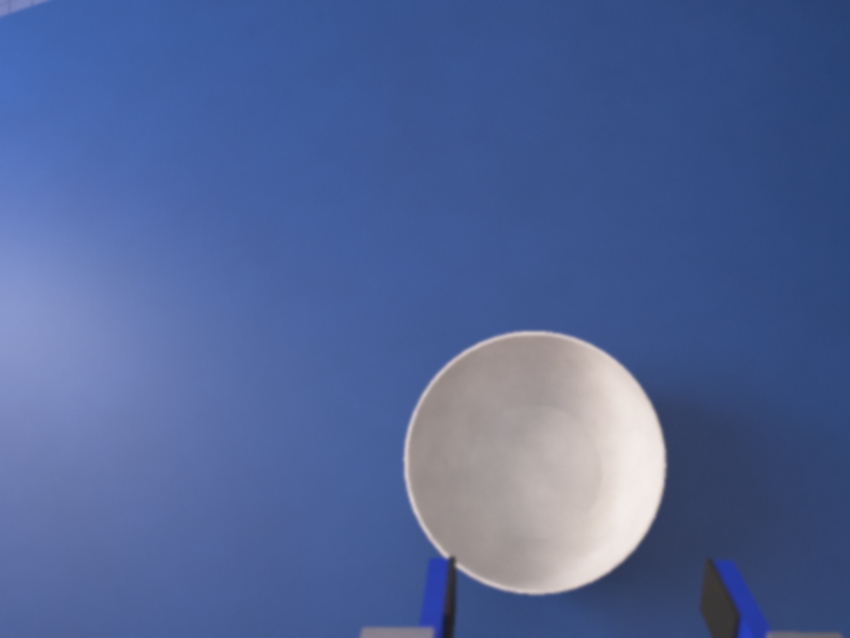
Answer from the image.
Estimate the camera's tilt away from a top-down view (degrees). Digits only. 24
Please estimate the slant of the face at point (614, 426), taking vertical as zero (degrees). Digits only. 36
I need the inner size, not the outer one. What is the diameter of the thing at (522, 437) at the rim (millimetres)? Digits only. 124
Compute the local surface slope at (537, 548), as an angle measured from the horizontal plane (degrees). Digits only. 46
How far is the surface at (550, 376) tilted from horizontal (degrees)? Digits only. 56
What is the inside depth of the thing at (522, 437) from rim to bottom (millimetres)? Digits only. 55
